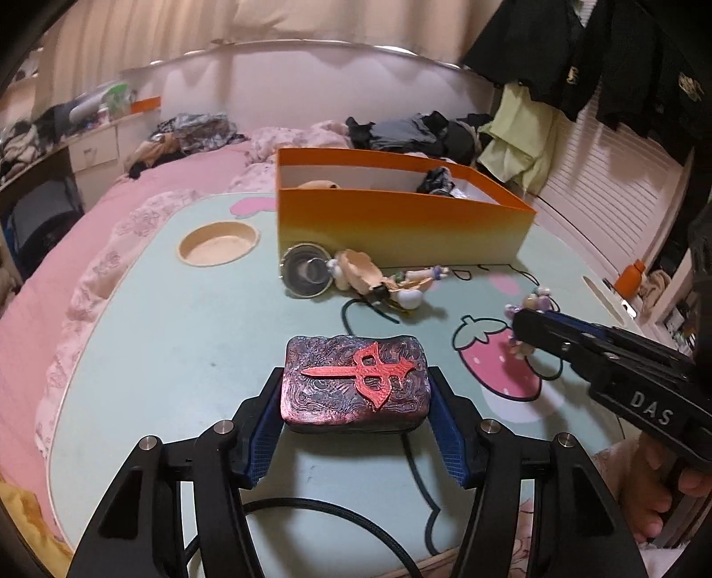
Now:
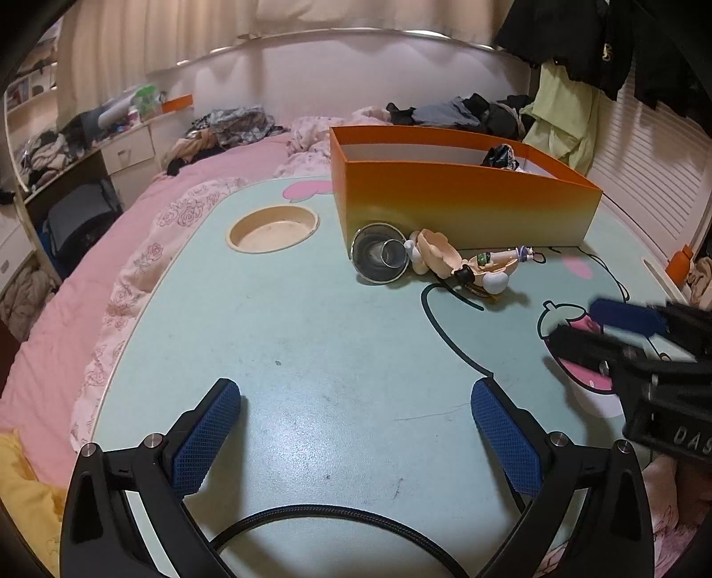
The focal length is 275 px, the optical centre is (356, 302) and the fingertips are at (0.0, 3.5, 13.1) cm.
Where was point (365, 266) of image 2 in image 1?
[293, 281]
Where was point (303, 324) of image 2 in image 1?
[238, 332]
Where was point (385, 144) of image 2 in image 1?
[328, 166]
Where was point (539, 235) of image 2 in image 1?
[468, 254]
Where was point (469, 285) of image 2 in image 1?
[386, 300]
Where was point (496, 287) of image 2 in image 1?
[410, 303]
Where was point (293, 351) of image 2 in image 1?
[227, 355]
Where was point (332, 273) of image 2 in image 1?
[265, 286]
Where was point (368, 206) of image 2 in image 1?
[299, 228]
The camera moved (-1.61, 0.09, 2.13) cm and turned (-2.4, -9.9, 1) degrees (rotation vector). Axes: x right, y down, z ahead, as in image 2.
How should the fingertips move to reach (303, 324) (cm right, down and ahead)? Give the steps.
In image 1: (238, 332)
Lens distortion: too large to triangulate
Estimated depth ~ 14.3 cm
Right of the camera = (x - centre x) * depth / focal length = (303 - 356) * 14.3 / 275 = -2.8 cm
Down from the camera = (y - centre y) * depth / focal length = (324 - 302) * 14.3 / 275 = 1.1 cm
Offset = (right, down, depth) - fingertips = (-2.8, 1.1, 14.3) - (0.0, 3.5, 13.1) = (-2.8, -2.4, 1.2) cm
Between the fingers? no
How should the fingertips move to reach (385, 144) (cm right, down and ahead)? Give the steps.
In image 1: (328, 166)
Lens distortion: too large to triangulate
Estimated depth ~ 23.4 cm
Right of the camera ~ 2.8 cm
Down from the camera ~ -15.3 cm
Offset = (right, down, depth) - fingertips = (2.8, -15.3, 23.4) - (0.0, 3.5, 13.1) = (2.8, -18.8, 10.3) cm
Between the fingers? no
